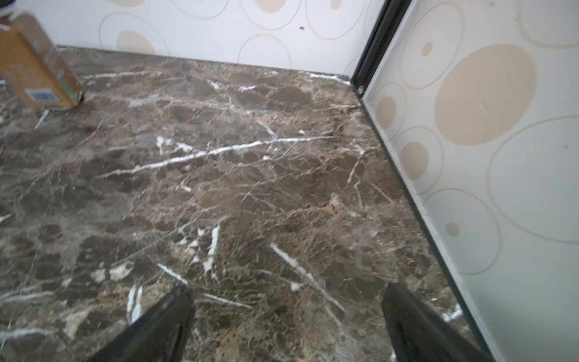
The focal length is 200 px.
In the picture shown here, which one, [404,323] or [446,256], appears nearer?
[404,323]

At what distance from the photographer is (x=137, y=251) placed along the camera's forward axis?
0.173 m

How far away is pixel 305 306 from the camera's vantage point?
174 mm

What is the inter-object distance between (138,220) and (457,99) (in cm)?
38.7

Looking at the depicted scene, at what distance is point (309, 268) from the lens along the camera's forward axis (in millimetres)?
192

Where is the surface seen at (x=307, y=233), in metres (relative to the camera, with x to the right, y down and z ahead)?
(0.019, 0.052, 0.210)

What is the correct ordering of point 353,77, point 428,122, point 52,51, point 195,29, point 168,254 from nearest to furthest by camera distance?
point 168,254 < point 52,51 < point 428,122 < point 195,29 < point 353,77

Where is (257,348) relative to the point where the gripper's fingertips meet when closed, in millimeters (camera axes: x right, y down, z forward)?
(-24, 68, 58)

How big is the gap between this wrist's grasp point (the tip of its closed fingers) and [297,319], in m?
0.093

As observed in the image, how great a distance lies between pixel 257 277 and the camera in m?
0.179

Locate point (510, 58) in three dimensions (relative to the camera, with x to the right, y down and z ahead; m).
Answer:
(0.231, -0.118, 0.210)

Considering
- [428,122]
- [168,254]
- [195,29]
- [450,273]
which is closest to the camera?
[168,254]

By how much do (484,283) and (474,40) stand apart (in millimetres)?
266

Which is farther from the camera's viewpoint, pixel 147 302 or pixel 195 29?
pixel 195 29

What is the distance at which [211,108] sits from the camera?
28.5cm

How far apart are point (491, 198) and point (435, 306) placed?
131mm

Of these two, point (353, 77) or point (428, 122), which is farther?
point (353, 77)

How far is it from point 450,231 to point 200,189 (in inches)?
12.45

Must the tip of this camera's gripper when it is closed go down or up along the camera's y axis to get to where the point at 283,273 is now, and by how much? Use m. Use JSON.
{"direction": "down", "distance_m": 0.029}

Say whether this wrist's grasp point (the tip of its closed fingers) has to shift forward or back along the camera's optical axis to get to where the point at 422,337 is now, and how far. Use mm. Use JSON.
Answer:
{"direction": "back", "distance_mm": 24}

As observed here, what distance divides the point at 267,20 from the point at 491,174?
384mm

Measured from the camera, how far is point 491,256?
0.734 ft

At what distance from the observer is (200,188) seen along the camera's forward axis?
0.708 ft

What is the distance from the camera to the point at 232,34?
358 millimetres

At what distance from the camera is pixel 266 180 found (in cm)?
23.6

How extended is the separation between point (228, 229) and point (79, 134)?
199 millimetres

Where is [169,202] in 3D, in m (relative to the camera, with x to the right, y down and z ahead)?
(-0.119, 0.021, 0.202)
